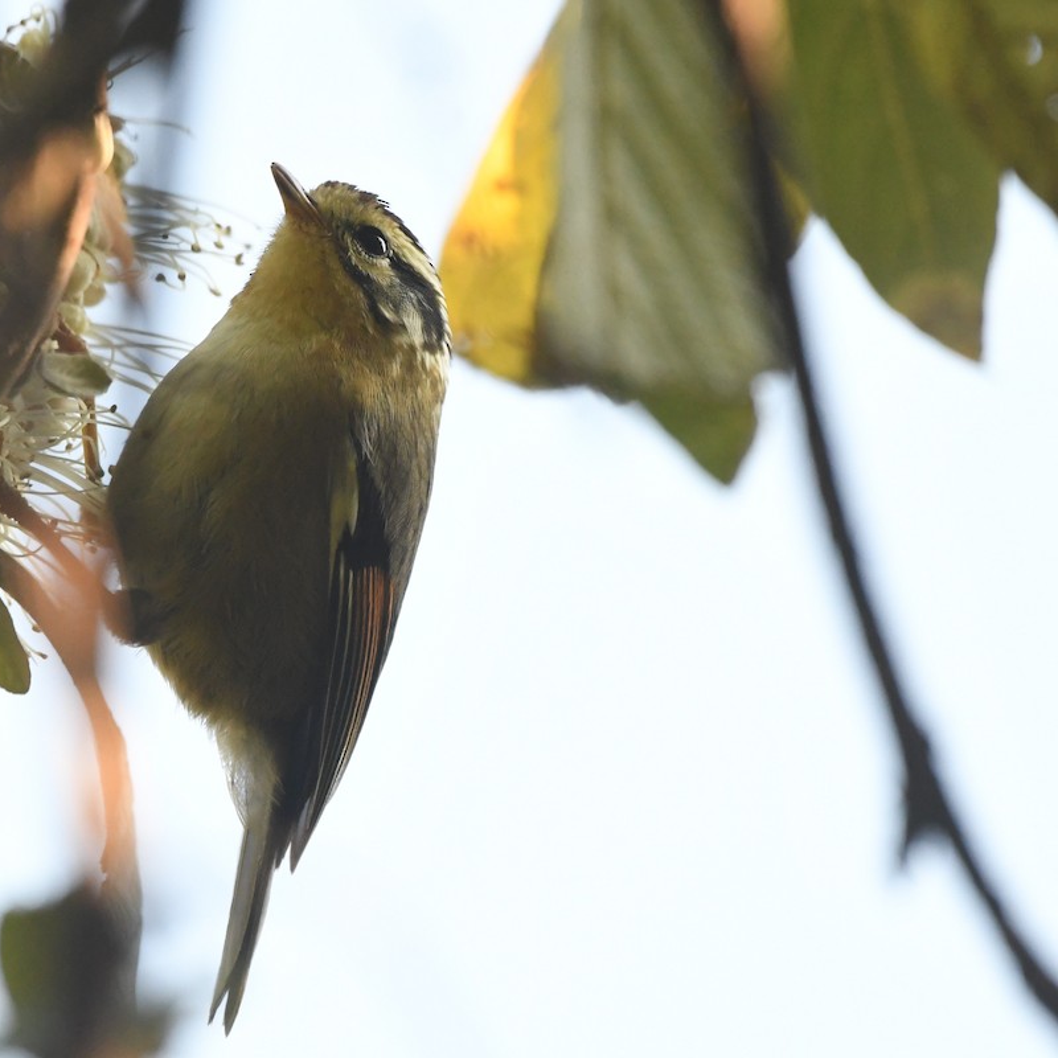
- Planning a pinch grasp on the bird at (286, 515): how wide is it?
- 3.7 cm.
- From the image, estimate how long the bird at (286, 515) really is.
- 10.0 cm.
